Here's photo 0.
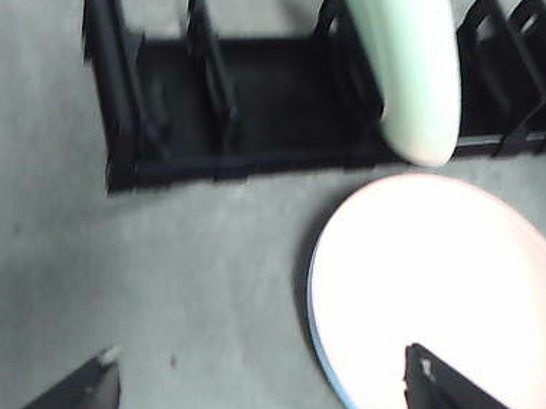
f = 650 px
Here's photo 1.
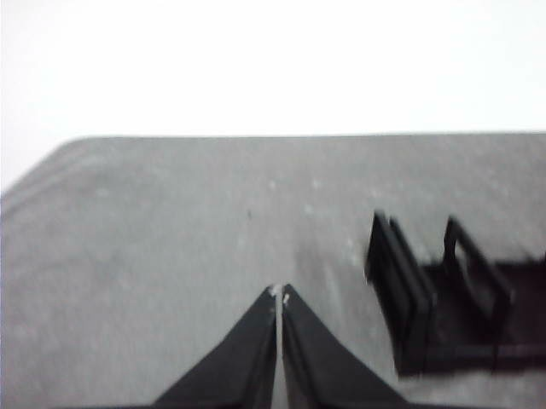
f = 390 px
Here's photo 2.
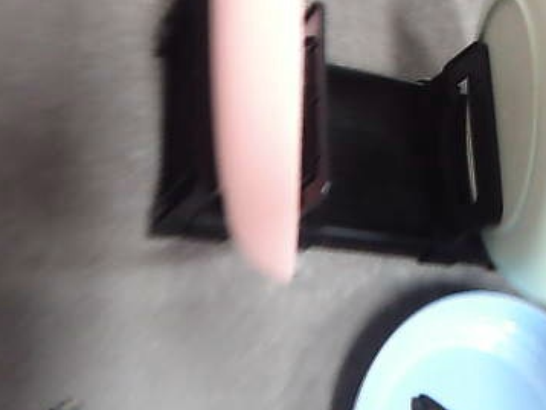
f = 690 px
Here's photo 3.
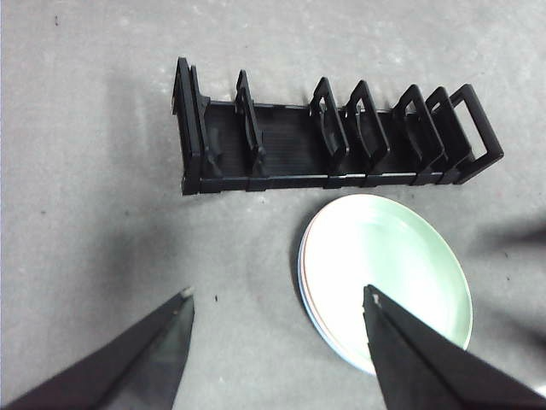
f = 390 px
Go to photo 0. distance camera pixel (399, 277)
Roughly 45.0 centimeters from the viewpoint.
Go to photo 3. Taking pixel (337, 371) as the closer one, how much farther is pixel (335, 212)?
Pixel (335, 212) is 6.4 centimeters farther back.
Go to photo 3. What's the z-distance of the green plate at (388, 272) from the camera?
Maybe 45.8 centimeters.
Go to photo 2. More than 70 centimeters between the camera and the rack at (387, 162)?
No.
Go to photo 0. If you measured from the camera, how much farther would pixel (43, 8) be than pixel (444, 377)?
Pixel (43, 8) is farther by 36.3 centimeters.
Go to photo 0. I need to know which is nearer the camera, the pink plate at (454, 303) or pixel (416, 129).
Pixel (416, 129).
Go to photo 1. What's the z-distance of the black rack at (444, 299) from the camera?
Around 35.6 centimeters.
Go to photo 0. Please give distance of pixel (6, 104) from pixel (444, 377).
About 39.0 centimeters.
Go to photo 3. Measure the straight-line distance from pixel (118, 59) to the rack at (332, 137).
It comes to 27.4 centimeters.
